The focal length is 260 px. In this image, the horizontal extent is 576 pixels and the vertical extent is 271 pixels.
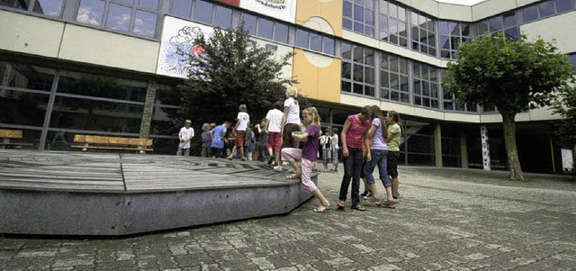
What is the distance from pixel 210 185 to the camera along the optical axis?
2822mm

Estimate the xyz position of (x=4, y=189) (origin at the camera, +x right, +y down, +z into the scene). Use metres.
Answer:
(-2.24, 0.43, 2.07)

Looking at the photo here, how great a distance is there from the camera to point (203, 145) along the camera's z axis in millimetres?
9773

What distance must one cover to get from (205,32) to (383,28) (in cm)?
1315

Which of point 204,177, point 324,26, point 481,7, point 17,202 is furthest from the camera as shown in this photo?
point 481,7

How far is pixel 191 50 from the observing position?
12992 millimetres

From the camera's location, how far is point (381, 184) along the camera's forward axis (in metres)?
7.92

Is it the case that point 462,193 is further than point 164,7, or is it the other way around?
point 164,7

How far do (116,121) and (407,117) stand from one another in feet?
61.9

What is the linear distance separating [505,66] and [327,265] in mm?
13507

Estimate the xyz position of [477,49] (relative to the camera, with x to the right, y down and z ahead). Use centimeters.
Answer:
(865, -390, 1191)

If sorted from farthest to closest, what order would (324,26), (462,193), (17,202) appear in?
(324,26), (462,193), (17,202)

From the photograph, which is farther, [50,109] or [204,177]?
[50,109]

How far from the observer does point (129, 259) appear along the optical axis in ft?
6.41

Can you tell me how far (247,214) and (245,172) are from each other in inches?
61.5

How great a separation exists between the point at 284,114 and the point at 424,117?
18.5 meters

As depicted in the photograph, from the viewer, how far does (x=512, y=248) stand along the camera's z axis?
255 centimetres

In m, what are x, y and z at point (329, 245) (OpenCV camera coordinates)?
(0.39, 1.04, 2.46)

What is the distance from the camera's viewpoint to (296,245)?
95.7 inches

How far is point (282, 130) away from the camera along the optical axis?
16.6 ft

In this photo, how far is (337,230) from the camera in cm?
295

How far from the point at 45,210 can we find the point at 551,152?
95.9 ft

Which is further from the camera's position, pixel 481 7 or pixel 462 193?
pixel 481 7
